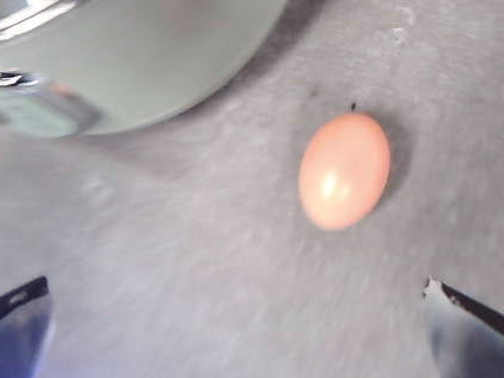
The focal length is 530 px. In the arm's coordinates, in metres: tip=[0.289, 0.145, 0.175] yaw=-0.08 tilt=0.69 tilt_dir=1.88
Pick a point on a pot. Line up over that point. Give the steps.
Pot: at (53, 21)
Going straight down, the gripper lands at: (326, 313)
Gap right in the picture ≈ -0.085 m
Gap up in the picture ≈ 0.106 m
Picture right, in the arm's axes = (cos(yaw), sin(yaw)) = (cos(-0.08), sin(-0.08)) = (0.997, -0.080)
Picture up, in the arm's axes = (-sin(yaw), cos(yaw)) = (0.080, 0.997)
Move = gap right * picture right + gap up * picture up = -0.085 * (0.997, -0.080) + 0.106 * (0.080, 0.997) = (-0.076, 0.112) m
Target = tip + move = (0.289, 0.145) + (-0.076, 0.112) = (0.213, 0.257) m
Length of the move = sqrt((-0.076)^2 + 0.112^2) = 0.135 m
Lined up to begin with (within 0.02 m)? 0.135 >= 0.02, so no
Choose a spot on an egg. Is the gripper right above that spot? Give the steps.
Egg: at (344, 171)
Going straight down, the gripper lands at: (326, 313)
Gap right in the picture ≈ 0.015 m
Gap up in the picture ≈ 0.065 m
Picture right, in the arm's axes = (cos(yaw), sin(yaw)) = (cos(-0.08), sin(-0.08)) = (0.997, -0.080)
Picture up, in the arm's axes = (-sin(yaw), cos(yaw)) = (0.080, 0.997)
Move = gap right * picture right + gap up * picture up = 0.015 * (0.997, -0.080) + 0.065 * (0.080, 0.997) = (0.020, 0.064) m
Target = tip + move = (0.289, 0.145) + (0.020, 0.064) = (0.309, 0.209) m
Length of the move = sqrt(0.020^2 + 0.064^2) = 0.067 m
Lined up (within 0.02 m)? 0.067 >= 0.02, so no
